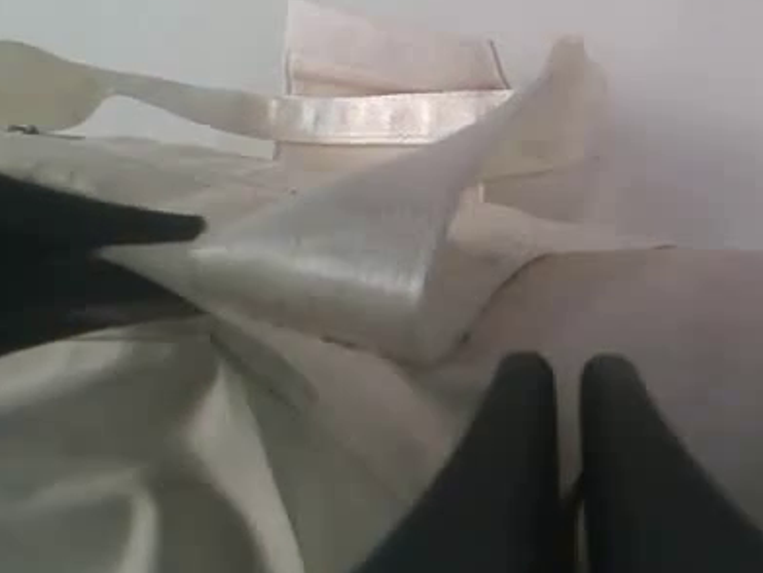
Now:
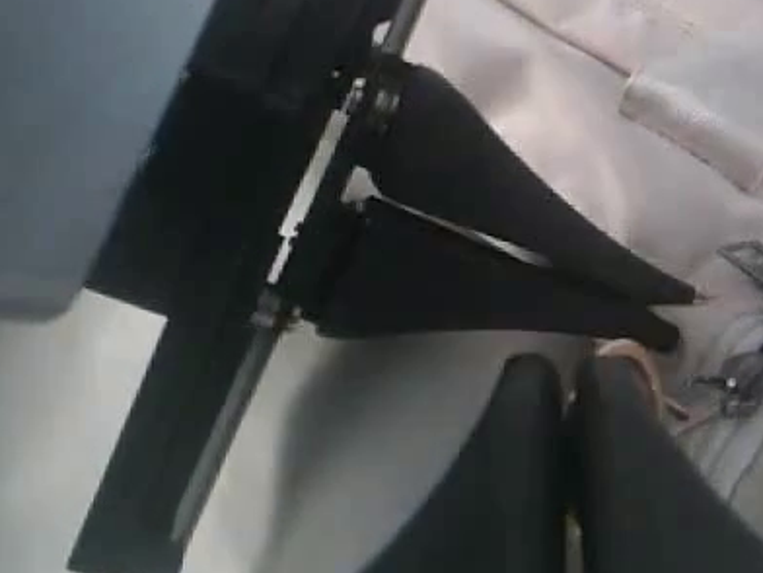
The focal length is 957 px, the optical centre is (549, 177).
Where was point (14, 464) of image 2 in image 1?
out of view
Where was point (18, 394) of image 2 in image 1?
out of view
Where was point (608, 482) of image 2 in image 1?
on the gripper
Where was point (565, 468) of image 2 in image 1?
on the gripper
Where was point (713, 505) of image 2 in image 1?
on the gripper
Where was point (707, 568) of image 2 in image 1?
on the gripper
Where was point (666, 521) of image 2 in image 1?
on the gripper
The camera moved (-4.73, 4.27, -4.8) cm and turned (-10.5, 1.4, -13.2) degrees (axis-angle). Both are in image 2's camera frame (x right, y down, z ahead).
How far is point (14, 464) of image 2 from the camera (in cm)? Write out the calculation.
Match in image 1: out of view, so can't triangulate
Estimated depth ≈ 24.0 cm
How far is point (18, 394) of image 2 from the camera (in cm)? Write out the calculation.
Match in image 1: out of view, so can't triangulate
Estimated depth ≈ 24.6 cm
